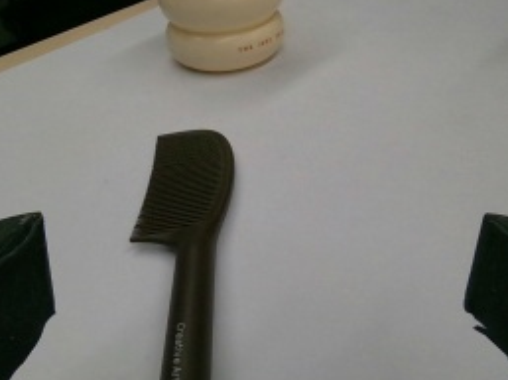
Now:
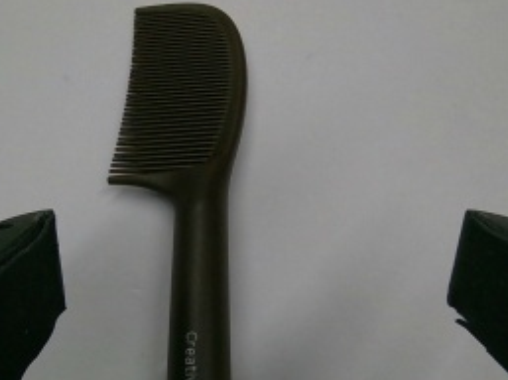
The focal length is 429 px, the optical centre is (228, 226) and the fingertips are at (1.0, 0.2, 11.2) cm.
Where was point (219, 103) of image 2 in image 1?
[212, 186]
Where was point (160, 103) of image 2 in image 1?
[169, 188]
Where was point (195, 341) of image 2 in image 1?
[184, 329]
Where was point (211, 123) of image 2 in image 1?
[206, 197]
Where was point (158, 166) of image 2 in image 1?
[165, 228]
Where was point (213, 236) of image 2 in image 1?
[202, 266]
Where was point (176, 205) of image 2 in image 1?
[177, 252]
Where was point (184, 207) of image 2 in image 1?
[182, 250]
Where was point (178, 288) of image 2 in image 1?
[174, 299]
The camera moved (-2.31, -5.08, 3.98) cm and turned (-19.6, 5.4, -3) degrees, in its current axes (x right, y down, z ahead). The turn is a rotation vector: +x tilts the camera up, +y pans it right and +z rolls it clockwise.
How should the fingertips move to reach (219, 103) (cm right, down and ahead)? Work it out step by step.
Same point in image 1: (212, 186)
Lens distortion: small
With the camera's turn undone = (212, 186) rotated by (19.6, -5.4, 3) degrees = (174, 23)
Parallax in y = 23 - 103 = -80 px
Pixels from centre = 23 - 226 = -203 px
Depth = (focal length · move down - pixels from centre · move ahead) / parallax = (429 · (-5.08) - (-203) · 3.98) / (-80) = (-2179.32 - (-807.94)) / (-80) = -1371.38 / (-80) = 17.1 cm
Right of the camera = (x - centre x) · depth / focal length = (219 - 228) · 17.1 / 429 = -0.4 cm
Down from the camera = (y - centre y) · depth / focal length = (103 - 226) · 17.1 / 429 = -4.9 cm
Offset = (right, down, depth) - fingertips = (-0.4, -4.9, 17.1) - (1.0, 0.2, 11.2) = (-1.4, -5.1, 5.9) cm
Between the fingers? no
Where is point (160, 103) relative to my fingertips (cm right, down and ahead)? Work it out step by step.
Same point in image 1: (169, 188)
Lens distortion: small
With the camera's turn undone = (169, 188) rotated by (19.6, -5.4, 3) degrees = (125, 22)
Parallax in y = 22 - 103 = -81 px
Pixels from centre = 22 - 226 = -204 px
Depth = (focal length · move down - pixels from centre · move ahead) / parallax = (429 · (-5.08) - (-204) · 3.98) / (-81) = (-2179.32 - (-811.92)) / (-81) = -1367.4 / (-81) = 16.9 cm
Right of the camera = (x - centre x) · depth / focal length = (160 - 228) · 16.9 / 429 = -2.7 cm
Down from the camera = (y - centre y) · depth / focal length = (103 - 226) · 16.9 / 429 = -4.8 cm
Offset = (right, down, depth) - fingertips = (-2.7, -4.8, 16.9) - (1.0, 0.2, 11.2) = (-3.7, -5.0, 5.7) cm
Between the fingers? no
